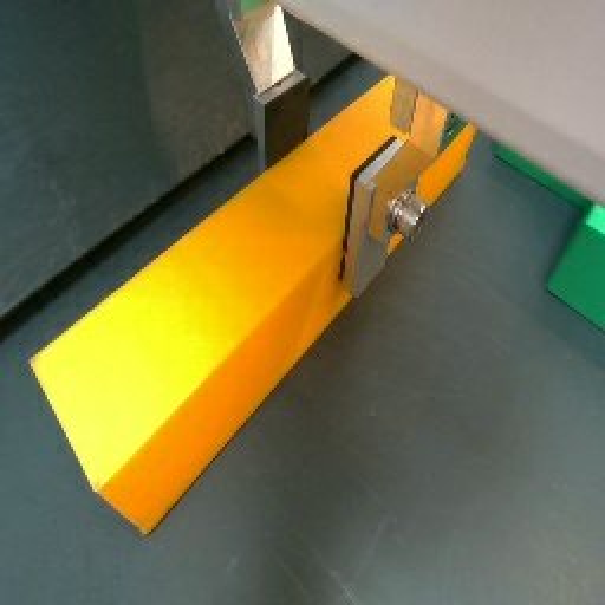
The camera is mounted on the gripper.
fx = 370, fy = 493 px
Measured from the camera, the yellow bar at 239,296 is 0.111 m away.
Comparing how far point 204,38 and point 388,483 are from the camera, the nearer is point 388,483.
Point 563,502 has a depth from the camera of 0.121 m.
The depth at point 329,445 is 0.129 m.
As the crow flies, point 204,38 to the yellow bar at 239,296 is 0.128 m.
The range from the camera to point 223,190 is 0.190 m.
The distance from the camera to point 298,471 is 0.124 m.
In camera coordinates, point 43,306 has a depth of 0.154 m.
